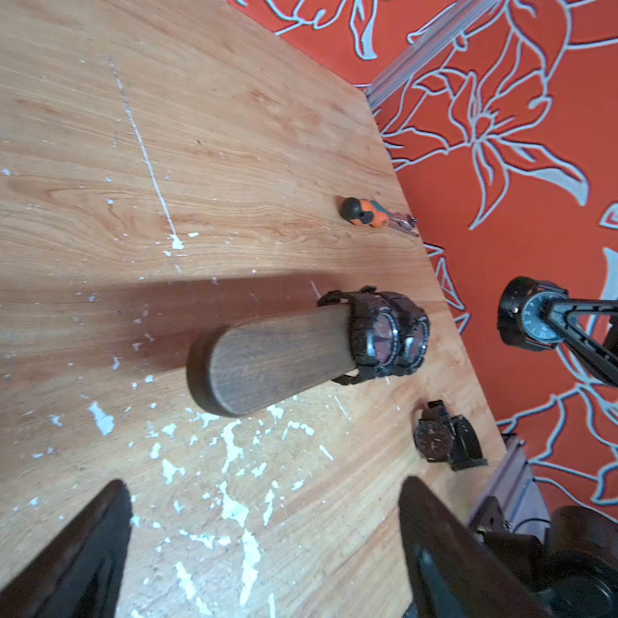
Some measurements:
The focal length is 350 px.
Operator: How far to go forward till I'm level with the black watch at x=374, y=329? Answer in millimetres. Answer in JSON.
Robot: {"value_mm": 155}
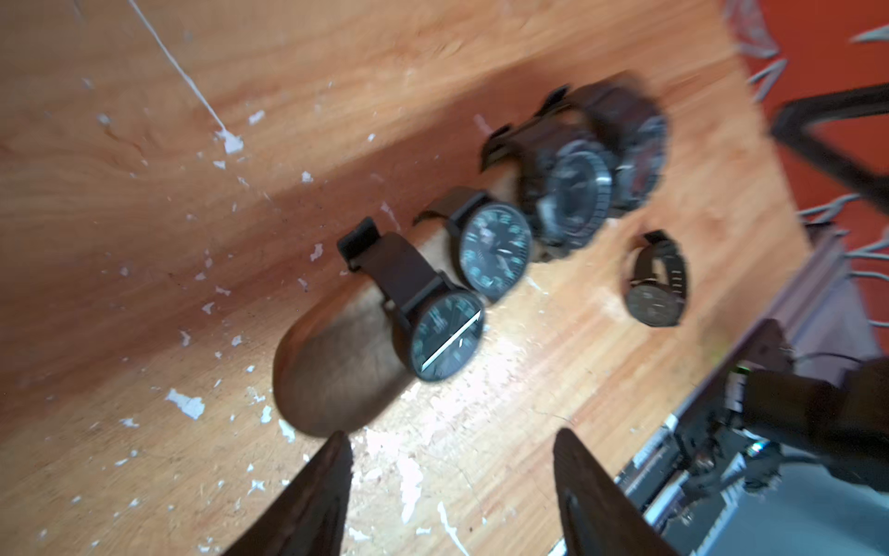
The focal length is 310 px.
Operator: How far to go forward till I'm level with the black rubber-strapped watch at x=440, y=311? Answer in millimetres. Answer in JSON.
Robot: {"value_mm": 42}
